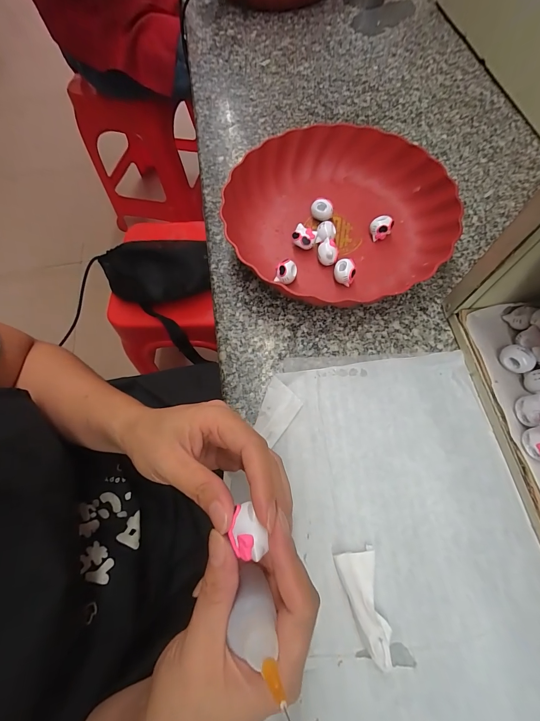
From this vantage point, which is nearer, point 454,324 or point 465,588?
point 465,588

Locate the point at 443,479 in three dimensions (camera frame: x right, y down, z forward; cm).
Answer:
(14.3, 9.9, 25.6)

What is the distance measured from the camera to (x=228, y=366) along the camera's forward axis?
308 millimetres

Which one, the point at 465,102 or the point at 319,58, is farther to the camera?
the point at 319,58

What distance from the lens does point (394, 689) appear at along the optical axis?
20.7 cm

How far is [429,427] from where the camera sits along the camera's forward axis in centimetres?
27.2

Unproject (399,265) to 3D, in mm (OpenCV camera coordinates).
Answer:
(143, -105, 340)

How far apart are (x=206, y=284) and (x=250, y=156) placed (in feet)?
0.923

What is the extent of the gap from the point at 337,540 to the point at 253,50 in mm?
748

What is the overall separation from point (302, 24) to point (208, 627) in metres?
0.858

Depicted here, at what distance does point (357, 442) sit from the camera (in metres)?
0.270

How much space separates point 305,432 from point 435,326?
17.3cm

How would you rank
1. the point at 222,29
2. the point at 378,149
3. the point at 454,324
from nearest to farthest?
the point at 454,324 < the point at 378,149 < the point at 222,29

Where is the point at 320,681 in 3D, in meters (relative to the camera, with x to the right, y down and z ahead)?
(0.034, 0.218, 0.210)

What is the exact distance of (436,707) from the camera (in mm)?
204

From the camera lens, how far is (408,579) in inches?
9.11

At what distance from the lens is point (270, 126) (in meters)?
0.461

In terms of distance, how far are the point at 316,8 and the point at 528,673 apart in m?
0.950

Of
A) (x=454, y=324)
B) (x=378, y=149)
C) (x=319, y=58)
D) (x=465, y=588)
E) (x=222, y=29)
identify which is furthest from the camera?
(x=222, y=29)

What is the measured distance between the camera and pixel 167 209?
128.0 centimetres

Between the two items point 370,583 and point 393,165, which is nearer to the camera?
point 370,583

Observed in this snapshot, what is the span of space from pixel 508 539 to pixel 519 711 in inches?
3.96

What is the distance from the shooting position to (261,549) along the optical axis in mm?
147
